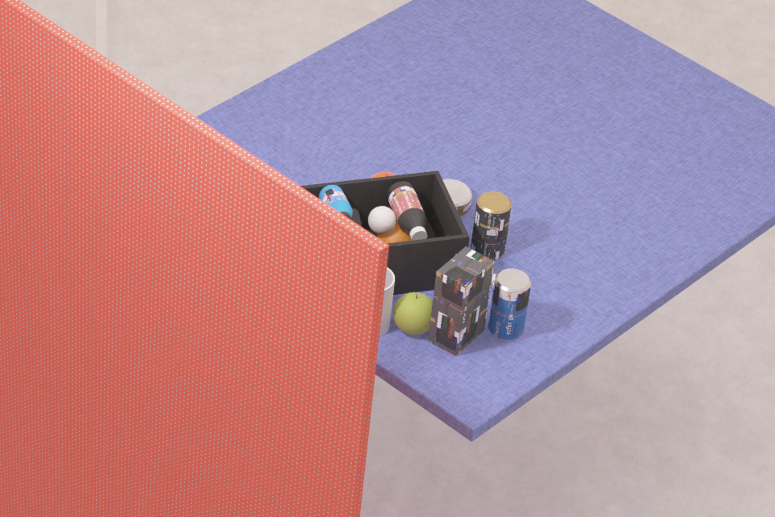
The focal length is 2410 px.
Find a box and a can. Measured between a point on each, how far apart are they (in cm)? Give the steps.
Box: pixel (460, 300), depth ≈ 426.1 cm
Can: pixel (491, 224), depth ≈ 449.7 cm
Offset across the image ≈ 15.2 cm
Depth offset = 449.7 - 426.1 = 23.6 cm
Distance = √(offset across the image² + depth offset²) = √(15.2² + 23.6²) = 28.1 cm
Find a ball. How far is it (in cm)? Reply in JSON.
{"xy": [382, 220], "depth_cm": 444.7}
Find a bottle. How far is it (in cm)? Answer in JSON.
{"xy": [408, 210], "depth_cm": 445.5}
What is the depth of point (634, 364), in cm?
553.7
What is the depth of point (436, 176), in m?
4.547
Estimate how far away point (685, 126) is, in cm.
493.9
